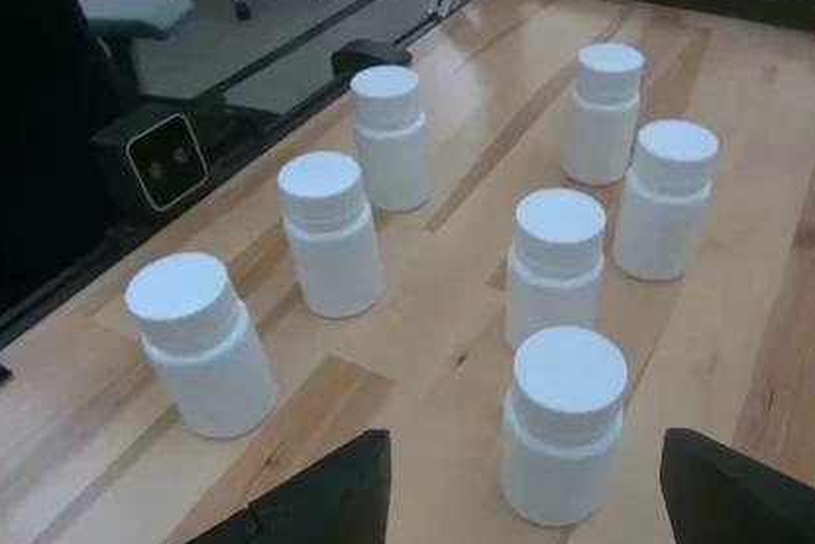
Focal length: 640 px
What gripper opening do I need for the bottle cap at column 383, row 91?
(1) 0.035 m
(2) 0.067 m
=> 1
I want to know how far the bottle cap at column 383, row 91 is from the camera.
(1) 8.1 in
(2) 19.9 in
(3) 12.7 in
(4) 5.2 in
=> 3
